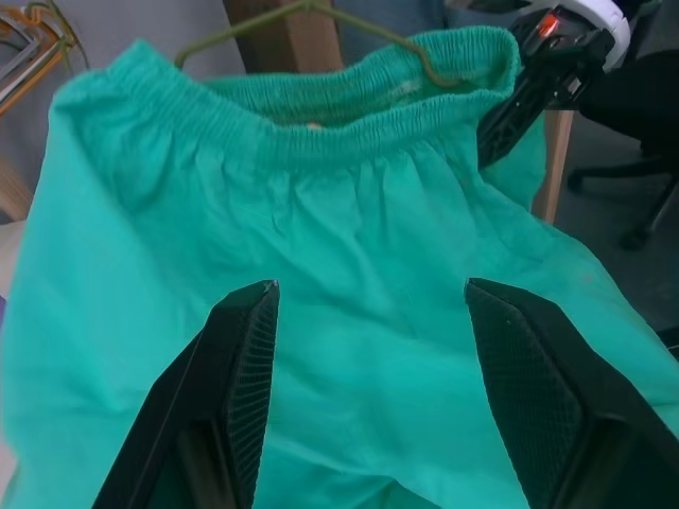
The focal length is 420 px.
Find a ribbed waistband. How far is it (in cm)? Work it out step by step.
Location: (281, 108)
Edges: (148, 107), (511, 91)
Span in the image = sqrt((511 - 148)^2 + (107 - 91)^2) = 363 px
True span ≈ 17.0 cm
Depth = focal length * true span / span in the image = 420 * 17.0 / 363 = 19.7 cm
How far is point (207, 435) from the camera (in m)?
0.061
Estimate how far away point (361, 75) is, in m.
0.210
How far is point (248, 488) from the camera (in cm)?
7.4
